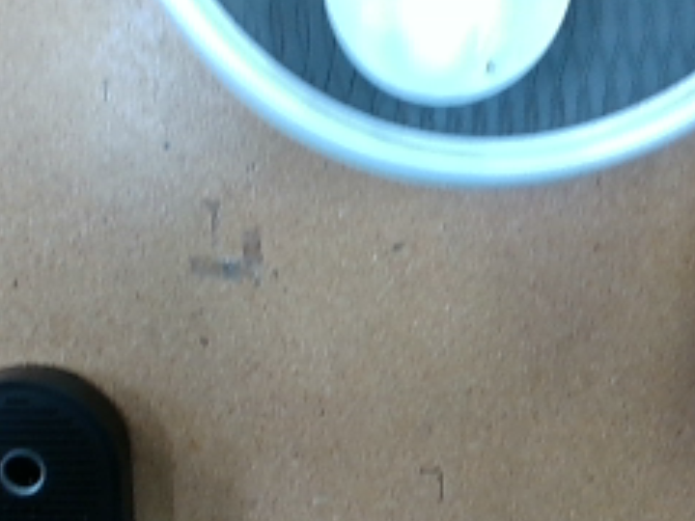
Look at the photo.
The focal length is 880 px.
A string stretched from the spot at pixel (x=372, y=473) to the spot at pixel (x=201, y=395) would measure 0.121 meters.
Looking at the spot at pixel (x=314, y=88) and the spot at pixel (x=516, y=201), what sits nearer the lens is the spot at pixel (x=314, y=88).
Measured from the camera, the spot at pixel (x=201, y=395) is 0.558 meters away.
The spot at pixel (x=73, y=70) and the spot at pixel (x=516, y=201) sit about 0.272 meters from each other.
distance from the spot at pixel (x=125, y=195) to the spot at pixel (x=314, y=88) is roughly 0.226 meters
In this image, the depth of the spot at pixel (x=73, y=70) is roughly 0.520 meters.
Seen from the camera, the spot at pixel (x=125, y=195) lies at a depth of 0.534 meters.
